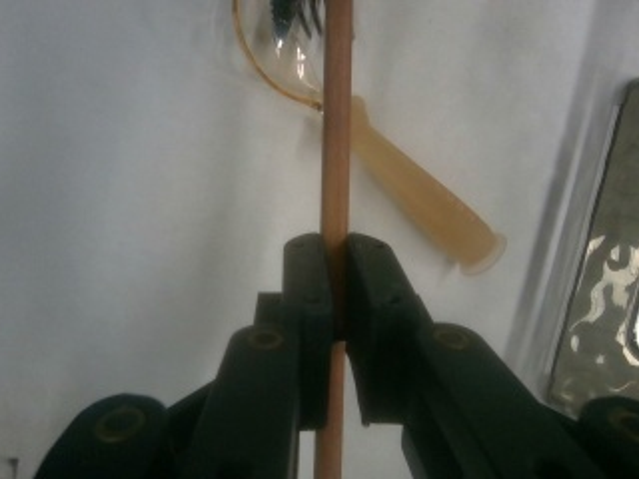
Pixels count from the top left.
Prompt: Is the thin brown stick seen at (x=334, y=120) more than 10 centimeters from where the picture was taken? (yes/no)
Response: no

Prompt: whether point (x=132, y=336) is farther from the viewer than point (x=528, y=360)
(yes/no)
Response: no

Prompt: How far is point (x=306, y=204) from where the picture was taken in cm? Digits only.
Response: 16.0

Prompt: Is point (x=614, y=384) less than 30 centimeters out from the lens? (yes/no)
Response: yes

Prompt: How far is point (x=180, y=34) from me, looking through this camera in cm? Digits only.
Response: 14.3

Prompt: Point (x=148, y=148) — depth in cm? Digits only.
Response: 14.2

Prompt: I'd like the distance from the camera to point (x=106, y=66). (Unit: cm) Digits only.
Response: 13.7

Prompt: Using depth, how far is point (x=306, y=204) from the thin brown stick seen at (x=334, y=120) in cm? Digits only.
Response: 7.8

